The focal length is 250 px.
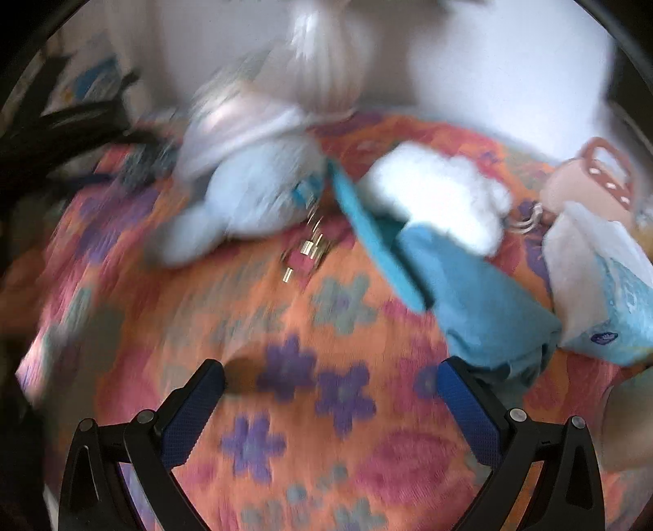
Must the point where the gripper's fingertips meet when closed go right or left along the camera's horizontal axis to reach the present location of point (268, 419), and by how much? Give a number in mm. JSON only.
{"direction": "left", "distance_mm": 28}

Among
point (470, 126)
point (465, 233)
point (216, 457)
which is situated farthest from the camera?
point (470, 126)

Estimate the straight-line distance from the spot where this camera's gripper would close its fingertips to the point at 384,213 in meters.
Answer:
0.085

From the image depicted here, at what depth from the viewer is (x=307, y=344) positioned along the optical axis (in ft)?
0.375

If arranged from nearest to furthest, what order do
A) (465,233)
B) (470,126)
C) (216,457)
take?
(216,457) → (465,233) → (470,126)

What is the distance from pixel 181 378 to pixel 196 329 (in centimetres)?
2.8

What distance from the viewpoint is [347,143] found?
20.3cm

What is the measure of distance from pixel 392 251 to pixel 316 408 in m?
0.082

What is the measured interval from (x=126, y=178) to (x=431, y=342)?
283 mm

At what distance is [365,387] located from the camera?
0.104m

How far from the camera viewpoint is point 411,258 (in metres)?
0.116

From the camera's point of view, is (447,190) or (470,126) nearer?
(447,190)

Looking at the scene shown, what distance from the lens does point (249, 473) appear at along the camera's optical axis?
0.084m

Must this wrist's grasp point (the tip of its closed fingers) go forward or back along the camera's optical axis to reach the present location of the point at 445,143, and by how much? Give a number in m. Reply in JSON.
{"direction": "forward", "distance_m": 0.079}

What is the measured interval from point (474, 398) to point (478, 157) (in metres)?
0.235

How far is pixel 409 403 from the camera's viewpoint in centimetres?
9.9

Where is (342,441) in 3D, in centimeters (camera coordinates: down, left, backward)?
(6.4, -0.5, -9.2)

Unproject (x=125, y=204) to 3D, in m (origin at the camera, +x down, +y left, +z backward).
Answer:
(-0.085, 0.206, -0.181)

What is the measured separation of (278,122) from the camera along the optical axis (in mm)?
92

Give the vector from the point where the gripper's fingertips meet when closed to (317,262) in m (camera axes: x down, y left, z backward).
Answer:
(-0.051, 0.008, -0.008)

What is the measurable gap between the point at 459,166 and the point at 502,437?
143mm

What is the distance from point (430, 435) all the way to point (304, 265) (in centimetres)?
10.7

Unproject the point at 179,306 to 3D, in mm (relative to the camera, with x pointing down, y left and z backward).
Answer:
(10, 85, -125)

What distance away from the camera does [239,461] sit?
0.283ft

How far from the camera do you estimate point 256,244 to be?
5.69 inches

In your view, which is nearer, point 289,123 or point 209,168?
point 289,123

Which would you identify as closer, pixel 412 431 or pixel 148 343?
pixel 412 431
